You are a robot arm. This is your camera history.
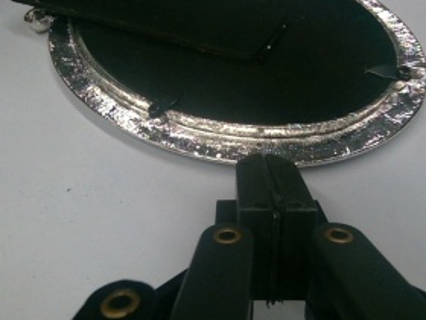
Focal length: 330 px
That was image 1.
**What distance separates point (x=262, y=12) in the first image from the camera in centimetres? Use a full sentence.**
The camera is separated from point (x=262, y=12) in the first image by 15 cm.

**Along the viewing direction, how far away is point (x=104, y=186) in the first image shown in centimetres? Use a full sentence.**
The estimated depth of point (x=104, y=186) in the first image shown from the camera is 12 cm.

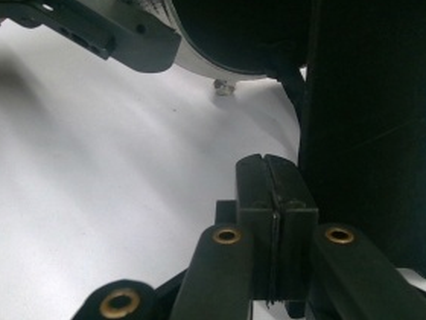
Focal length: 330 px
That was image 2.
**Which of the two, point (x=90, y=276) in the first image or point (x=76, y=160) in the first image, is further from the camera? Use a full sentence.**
When point (x=90, y=276) in the first image and point (x=76, y=160) in the first image are compared by camera distance, the farther is point (x=76, y=160) in the first image.

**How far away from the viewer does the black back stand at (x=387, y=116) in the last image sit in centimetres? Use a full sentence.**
Seen from the camera, the black back stand at (x=387, y=116) in the last image lies at a depth of 8 cm.

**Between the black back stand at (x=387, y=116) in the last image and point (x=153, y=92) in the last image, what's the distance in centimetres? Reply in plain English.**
Straight-line distance, the black back stand at (x=387, y=116) in the last image to point (x=153, y=92) in the last image: 13 cm.

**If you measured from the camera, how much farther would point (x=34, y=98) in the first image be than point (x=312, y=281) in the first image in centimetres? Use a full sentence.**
Point (x=34, y=98) in the first image is farther from the camera than point (x=312, y=281) in the first image by 8 cm.

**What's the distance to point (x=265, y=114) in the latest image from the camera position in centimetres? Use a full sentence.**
Measured from the camera, point (x=265, y=114) in the latest image is 17 cm away.

